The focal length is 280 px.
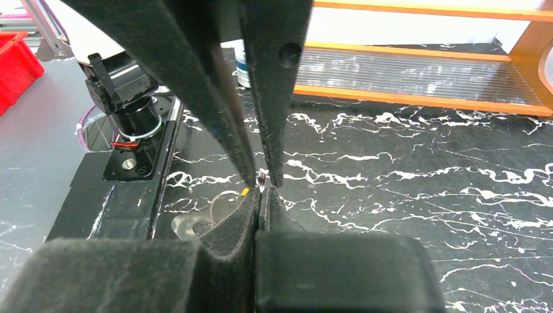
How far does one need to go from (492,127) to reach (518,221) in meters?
0.187

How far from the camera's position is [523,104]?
1.641ft

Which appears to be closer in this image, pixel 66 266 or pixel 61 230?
pixel 66 266

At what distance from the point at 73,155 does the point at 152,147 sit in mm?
122

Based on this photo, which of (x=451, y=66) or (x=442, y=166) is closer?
(x=442, y=166)

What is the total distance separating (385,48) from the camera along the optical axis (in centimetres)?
61.7

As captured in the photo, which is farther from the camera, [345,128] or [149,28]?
[345,128]

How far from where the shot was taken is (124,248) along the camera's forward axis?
0.033m

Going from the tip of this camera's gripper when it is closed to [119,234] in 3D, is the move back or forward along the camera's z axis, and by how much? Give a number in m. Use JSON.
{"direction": "forward", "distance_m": 0.200}

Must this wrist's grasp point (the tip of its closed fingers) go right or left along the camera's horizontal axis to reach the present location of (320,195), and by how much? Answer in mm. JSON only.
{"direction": "right", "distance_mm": 67}

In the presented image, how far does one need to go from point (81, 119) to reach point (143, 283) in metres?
0.560

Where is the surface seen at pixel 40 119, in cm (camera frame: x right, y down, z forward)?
(-41.0, -6.9, 48.4)

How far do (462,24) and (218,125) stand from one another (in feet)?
2.566

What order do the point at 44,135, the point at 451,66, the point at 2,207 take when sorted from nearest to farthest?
the point at 2,207 → the point at 44,135 → the point at 451,66

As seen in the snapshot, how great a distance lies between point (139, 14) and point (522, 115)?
64.1 cm

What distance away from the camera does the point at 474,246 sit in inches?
13.39

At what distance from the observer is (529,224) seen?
359 mm

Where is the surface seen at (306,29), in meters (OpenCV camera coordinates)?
(0.009, -0.038, 0.084)

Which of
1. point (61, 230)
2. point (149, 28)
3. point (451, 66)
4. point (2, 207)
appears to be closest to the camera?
point (149, 28)

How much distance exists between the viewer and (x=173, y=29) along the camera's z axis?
0.246 feet

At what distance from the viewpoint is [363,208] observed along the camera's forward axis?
0.373 m

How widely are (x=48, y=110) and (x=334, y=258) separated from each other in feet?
2.073

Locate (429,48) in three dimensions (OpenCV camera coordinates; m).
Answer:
(0.355, -0.258, 0.653)

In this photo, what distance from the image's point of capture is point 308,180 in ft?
1.324

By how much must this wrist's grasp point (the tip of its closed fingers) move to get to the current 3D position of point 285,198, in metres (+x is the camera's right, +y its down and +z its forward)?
(0.019, 0.035, 0.233)

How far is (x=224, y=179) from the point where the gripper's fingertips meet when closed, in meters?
0.262

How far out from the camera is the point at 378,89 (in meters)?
0.540
